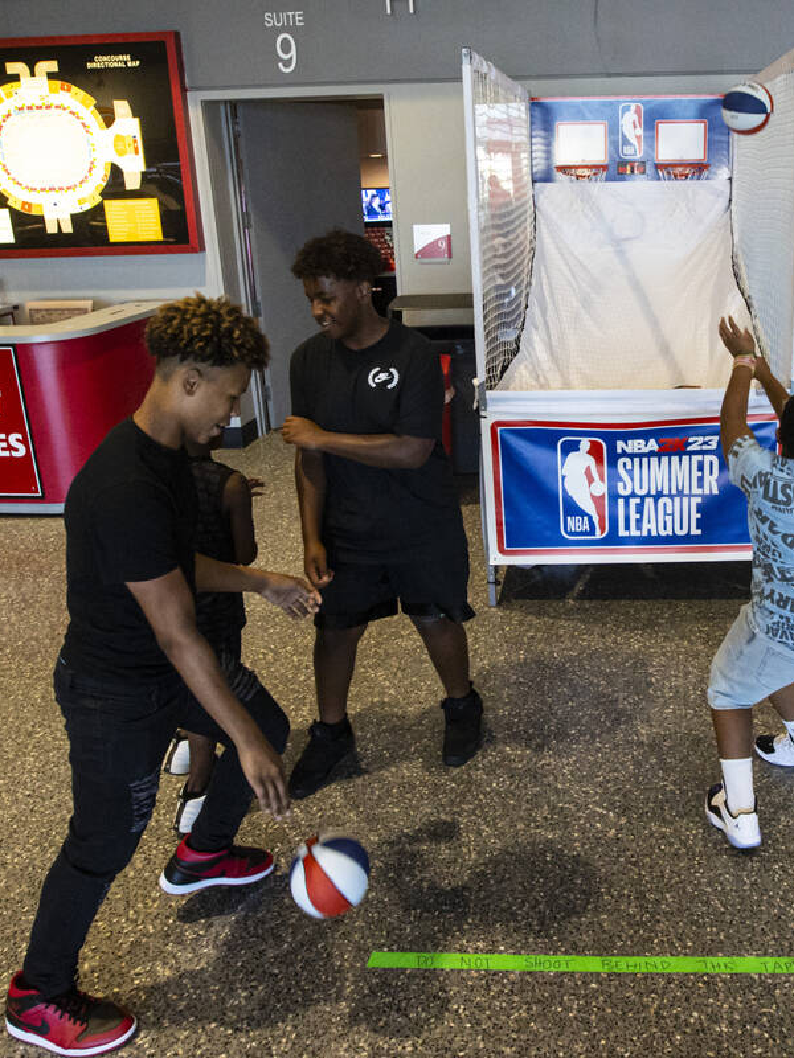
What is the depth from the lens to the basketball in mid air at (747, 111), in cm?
385.9
